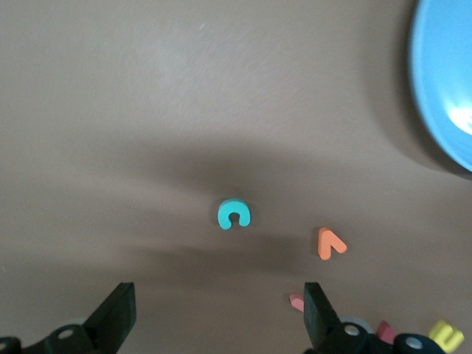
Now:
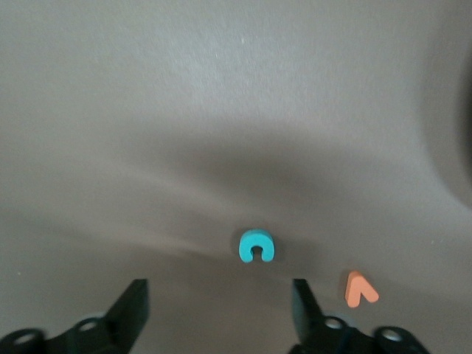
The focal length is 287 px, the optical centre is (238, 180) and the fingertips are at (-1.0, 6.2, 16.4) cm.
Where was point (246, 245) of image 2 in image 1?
[224, 214]
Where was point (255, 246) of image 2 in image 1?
[232, 213]
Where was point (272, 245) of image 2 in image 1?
[248, 210]
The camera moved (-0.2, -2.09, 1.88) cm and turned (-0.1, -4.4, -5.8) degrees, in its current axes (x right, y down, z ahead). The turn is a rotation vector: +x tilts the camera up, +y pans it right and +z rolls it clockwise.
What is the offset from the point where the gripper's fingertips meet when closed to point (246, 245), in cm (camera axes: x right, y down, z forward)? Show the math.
Match in image 1: (224, 214)
Lens distortion: small
Without the rotation = (224, 214) rotated by (0.1, 4.4, 5.8) degrees = (243, 213)
Parallax in y = 213 - 245 = -32 px
Pixels from centre = 213 - 180 = 33 px
Depth = (focal length * move down - pixels from centre * move ahead) / parallax = (287 * (-2.09) - 33 * 1.88) / (-32) = (-599.83 - 62.04) / (-32) = -661.87 / (-32) = 20.7 cm
Right of the camera = (x - centre x) * depth / focal length = (246 - 238) * 20.7 / 287 = 0.6 cm
Down from the camera = (y - centre y) * depth / focal length = (245 - 180) * 20.7 / 287 = 4.7 cm
From the fingertips = (right, down, depth) - fingertips = (0.6, 4.7, 20.7) - (-1.0, 6.2, 16.4) = (1.6, -1.5, 4.3) cm
Between the fingers? no
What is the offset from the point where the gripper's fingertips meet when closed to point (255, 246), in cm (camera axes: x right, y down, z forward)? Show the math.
Match in image 1: (232, 213)
Lens distortion: small
Without the rotation = (232, 213) rotated by (0.1, 4.4, 5.8) degrees = (251, 213)
Parallax in y = 213 - 246 = -33 px
Pixels from centre = 213 - 180 = 33 px
Depth = (focal length * move down - pixels from centre * move ahead) / parallax = (287 * (-2.09) - 33 * 1.88) / (-33) = (-599.83 - 62.04) / (-33) = -661.87 / (-33) = 20.1 cm
Right of the camera = (x - centre x) * depth / focal length = (255 - 238) * 20.1 / 287 = 1.2 cm
Down from the camera = (y - centre y) * depth / focal length = (246 - 180) * 20.1 / 287 = 4.6 cm
From the fingertips = (right, down, depth) - fingertips = (1.2, 4.6, 20.1) - (-1.0, 6.2, 16.4) = (2.2, -1.6, 3.7) cm
Between the fingers? no
